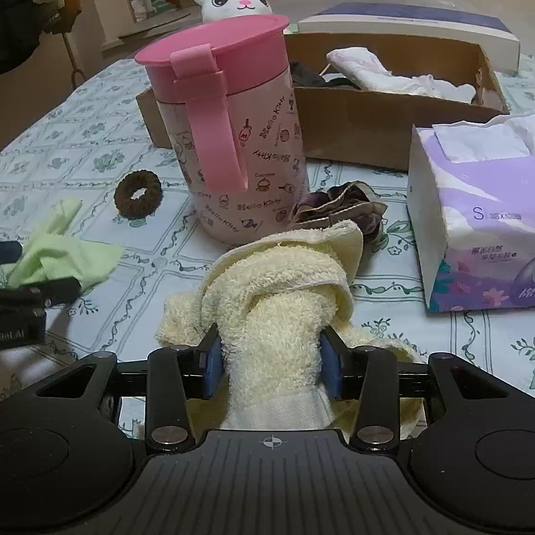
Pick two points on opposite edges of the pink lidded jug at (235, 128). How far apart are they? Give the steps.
Real size ≈ 7.7 cm
Endpoints: (174, 150), (296, 108)
Size in pixels = √((296 - 174)² + (150 - 108)²) = 129 px
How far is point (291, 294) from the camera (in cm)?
12.7
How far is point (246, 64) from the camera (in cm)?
15.7
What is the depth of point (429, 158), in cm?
16.1
